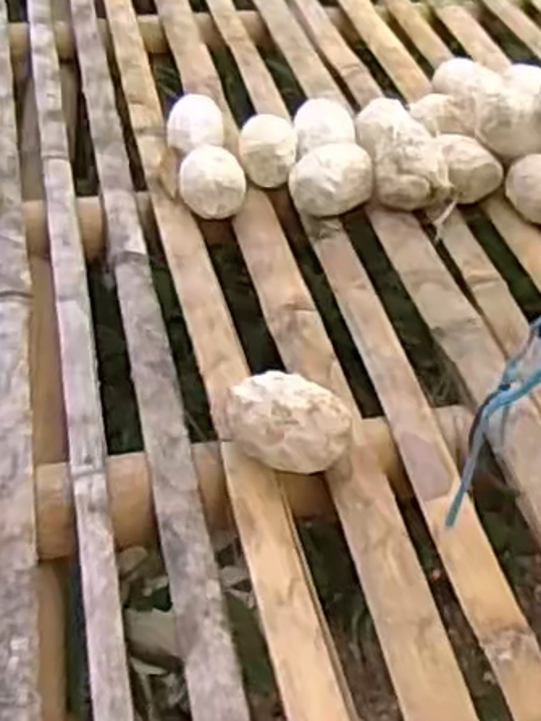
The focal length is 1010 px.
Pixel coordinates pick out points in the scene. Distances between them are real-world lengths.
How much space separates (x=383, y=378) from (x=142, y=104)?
0.501 meters

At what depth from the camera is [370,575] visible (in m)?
0.672

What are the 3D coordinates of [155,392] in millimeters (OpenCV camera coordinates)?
(-89, 25, 804)

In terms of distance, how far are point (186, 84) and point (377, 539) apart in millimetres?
684

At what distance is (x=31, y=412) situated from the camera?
0.791m

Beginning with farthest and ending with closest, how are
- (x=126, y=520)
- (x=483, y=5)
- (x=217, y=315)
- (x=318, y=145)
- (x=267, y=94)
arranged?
(x=483, y=5) → (x=267, y=94) → (x=318, y=145) → (x=217, y=315) → (x=126, y=520)

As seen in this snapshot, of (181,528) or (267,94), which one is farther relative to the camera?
(267,94)

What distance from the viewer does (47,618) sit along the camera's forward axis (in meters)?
0.691

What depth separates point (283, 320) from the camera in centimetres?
86.5

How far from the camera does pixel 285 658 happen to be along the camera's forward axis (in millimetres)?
624

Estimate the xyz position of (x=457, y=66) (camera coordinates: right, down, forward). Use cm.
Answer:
(21.4, -33.7, 112.3)

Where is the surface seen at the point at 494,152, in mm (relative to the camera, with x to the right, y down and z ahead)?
(226, -210, 991)

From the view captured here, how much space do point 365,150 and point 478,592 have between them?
19.01 inches

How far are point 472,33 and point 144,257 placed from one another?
631 millimetres

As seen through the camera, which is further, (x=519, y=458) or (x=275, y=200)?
(x=275, y=200)

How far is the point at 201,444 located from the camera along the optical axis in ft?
2.541

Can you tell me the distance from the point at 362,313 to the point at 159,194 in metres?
0.257

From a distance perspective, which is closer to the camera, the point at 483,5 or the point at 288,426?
the point at 288,426

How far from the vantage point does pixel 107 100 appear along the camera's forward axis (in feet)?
3.829

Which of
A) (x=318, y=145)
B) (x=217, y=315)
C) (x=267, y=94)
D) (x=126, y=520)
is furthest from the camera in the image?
(x=267, y=94)

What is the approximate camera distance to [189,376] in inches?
32.42

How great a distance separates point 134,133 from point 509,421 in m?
0.554

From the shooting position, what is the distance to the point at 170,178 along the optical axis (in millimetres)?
1010
